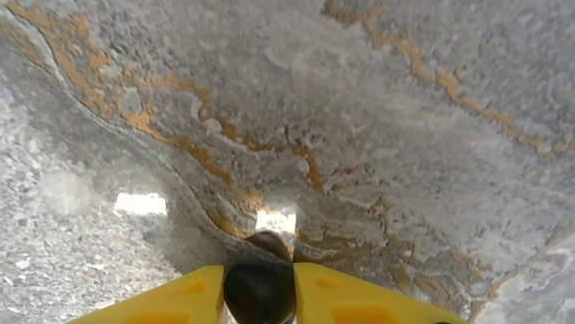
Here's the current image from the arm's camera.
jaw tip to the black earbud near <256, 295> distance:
0.8 centimeters
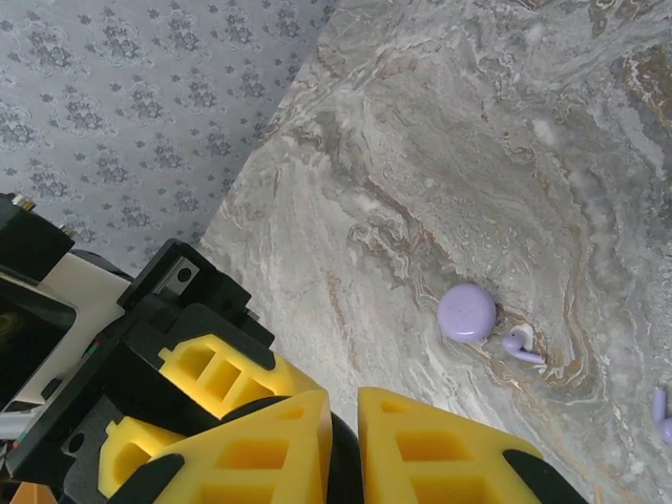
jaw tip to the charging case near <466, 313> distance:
26.5 centimeters
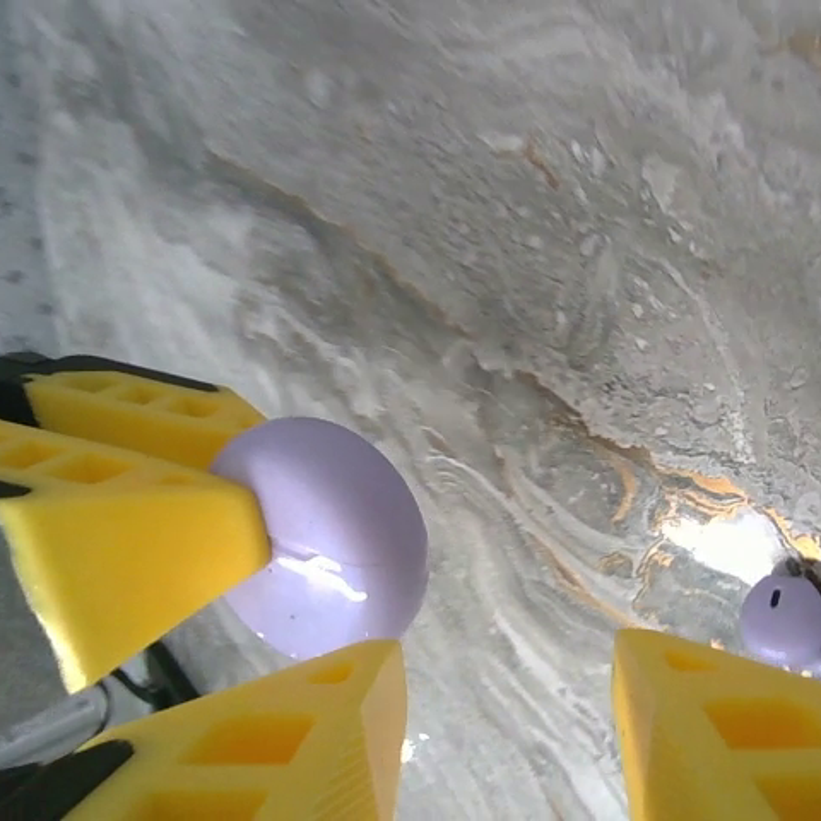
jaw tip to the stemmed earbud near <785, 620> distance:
5.7 centimeters
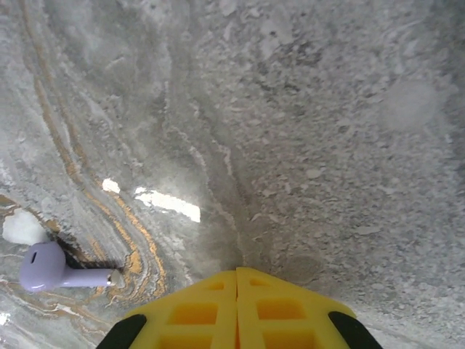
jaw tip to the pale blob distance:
8.0 centimeters
